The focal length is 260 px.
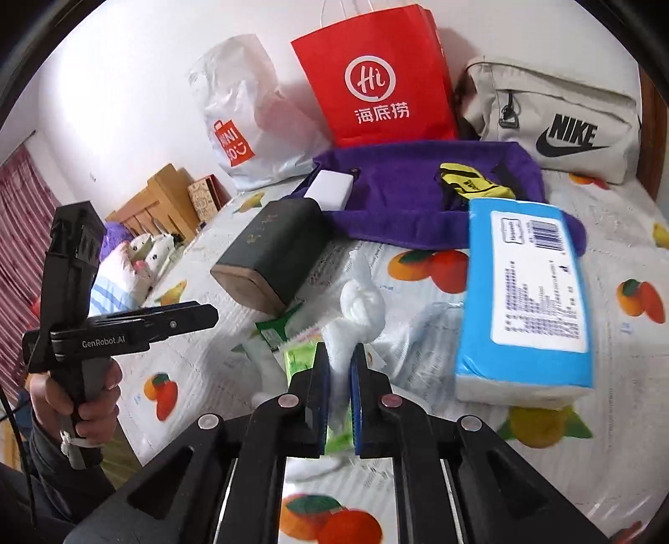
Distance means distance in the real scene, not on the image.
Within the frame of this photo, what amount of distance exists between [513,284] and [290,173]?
0.45 meters

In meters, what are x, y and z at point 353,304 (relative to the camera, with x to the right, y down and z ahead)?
(0.007, 0.010, 0.133)

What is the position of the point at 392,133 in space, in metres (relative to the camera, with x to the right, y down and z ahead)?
(0.089, -0.258, 0.381)

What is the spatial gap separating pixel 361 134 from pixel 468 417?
0.46m

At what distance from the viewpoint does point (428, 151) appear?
36.1 centimetres

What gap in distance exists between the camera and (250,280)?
22.1 cm

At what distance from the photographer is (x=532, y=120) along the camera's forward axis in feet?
0.78

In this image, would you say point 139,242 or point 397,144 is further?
point 139,242

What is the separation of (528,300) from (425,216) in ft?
0.45

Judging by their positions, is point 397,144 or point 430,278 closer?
point 430,278

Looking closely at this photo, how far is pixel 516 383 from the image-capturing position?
0.10 metres

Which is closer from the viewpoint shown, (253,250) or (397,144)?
(253,250)

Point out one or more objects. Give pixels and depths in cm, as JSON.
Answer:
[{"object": "blue tissue pack", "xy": [527, 293], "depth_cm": 12.5}]

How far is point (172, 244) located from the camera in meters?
1.07

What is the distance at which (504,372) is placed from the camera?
0.11 metres

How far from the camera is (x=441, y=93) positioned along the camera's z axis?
29.0 centimetres

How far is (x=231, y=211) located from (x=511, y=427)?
0.57 meters

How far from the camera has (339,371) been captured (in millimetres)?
103
